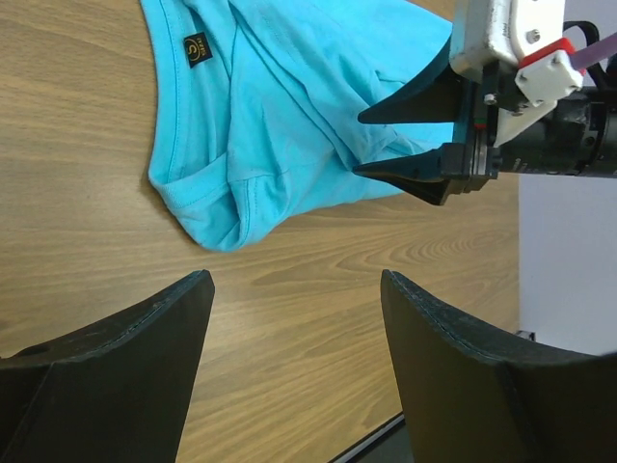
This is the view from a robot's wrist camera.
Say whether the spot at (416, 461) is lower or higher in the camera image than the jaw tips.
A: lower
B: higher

A

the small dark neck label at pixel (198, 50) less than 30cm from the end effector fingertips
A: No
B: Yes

B

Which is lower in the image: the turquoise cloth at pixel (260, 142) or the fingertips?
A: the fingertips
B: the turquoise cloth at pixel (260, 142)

A

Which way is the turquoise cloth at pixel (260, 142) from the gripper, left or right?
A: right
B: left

B

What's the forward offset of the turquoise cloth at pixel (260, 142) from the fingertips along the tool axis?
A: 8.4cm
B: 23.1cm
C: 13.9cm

C

